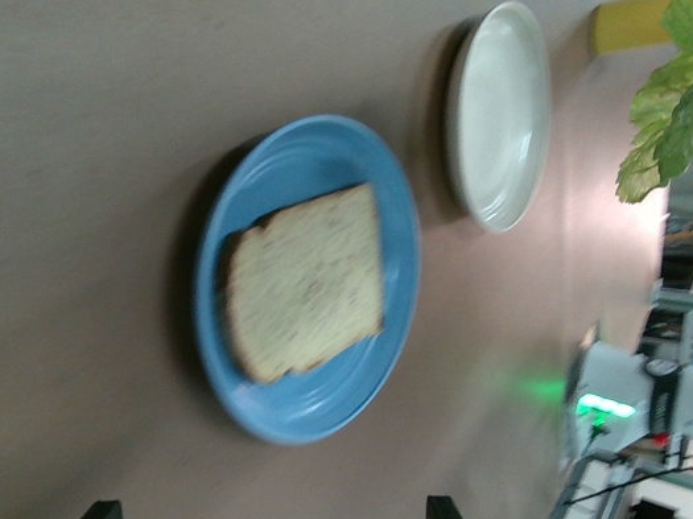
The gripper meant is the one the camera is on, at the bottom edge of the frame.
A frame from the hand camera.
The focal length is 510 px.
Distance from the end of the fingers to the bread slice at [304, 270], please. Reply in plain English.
Straight-line range from the fingertips to the bread slice at [304, 270]: 17.2 cm.

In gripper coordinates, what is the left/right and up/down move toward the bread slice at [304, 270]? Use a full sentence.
The alignment correction needed for the bread slice at [304, 270] in the gripper's own frame is 0.6 cm right and 7.7 cm up.

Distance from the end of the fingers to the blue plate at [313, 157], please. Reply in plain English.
Straight-line range from the fingertips to the blue plate at [313, 157]: 22.1 cm.

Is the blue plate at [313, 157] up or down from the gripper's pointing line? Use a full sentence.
To aim directly at the blue plate at [313, 157], the end effector must shift, in its own frame, up.

